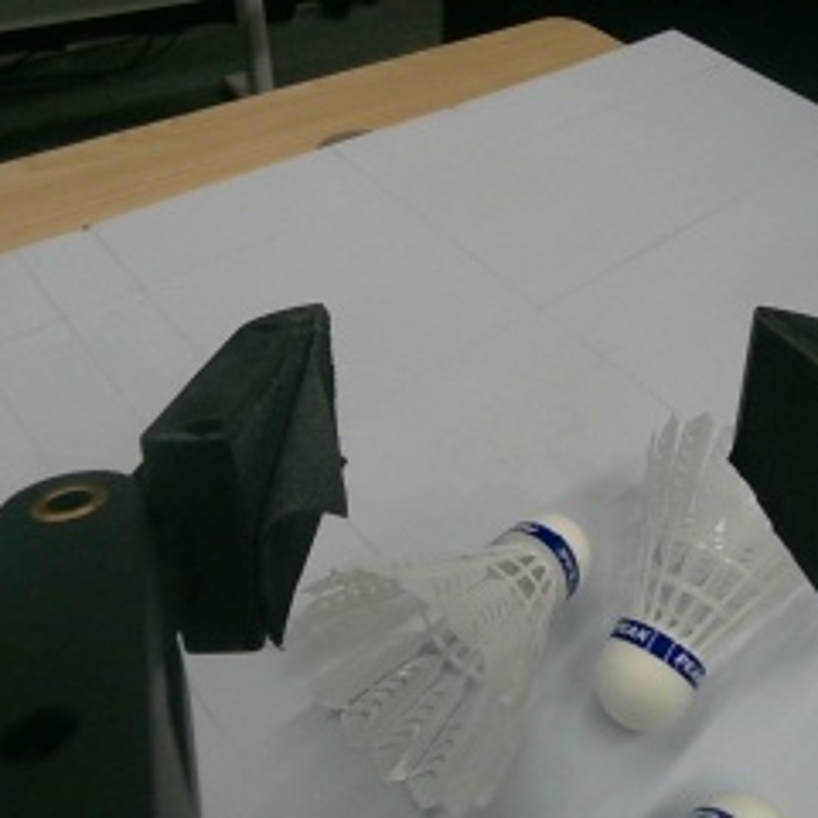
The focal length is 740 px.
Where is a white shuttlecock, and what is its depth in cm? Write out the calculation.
Position in the image: (720, 574)
Endpoints: (640, 565), (779, 600)
Apparent span = sqrt((779 - 640)^2 + (600 - 565)^2) = 143 px
Actual span: about 3.8 cm
Distance = focal length * actual span / apparent span = 740 * 3.8 / 143 = 19.7 cm
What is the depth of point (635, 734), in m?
0.195
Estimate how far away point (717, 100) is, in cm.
44.6
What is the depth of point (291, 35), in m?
1.917
